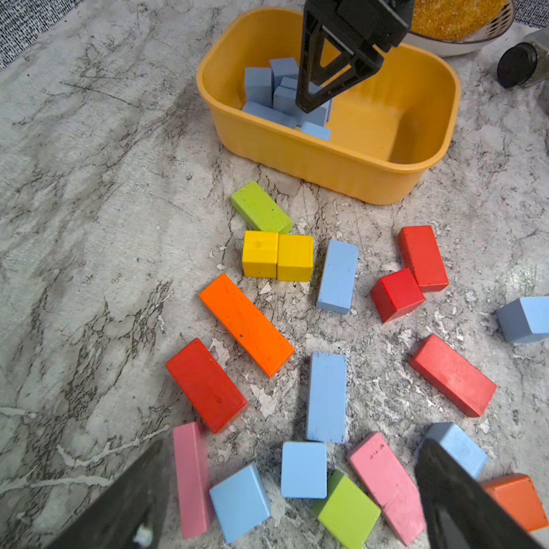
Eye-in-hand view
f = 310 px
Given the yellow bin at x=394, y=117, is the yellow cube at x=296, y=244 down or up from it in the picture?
Down
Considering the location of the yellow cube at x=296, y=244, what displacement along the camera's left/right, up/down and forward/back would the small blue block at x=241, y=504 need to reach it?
Right 3.5 cm, up 15.5 cm, forward 7.1 cm
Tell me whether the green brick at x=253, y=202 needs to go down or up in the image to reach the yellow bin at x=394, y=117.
Up
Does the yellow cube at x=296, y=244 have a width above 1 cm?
Yes
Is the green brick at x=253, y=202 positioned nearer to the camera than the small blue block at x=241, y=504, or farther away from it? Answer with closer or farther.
Farther
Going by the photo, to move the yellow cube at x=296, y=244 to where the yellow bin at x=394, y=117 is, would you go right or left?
Right
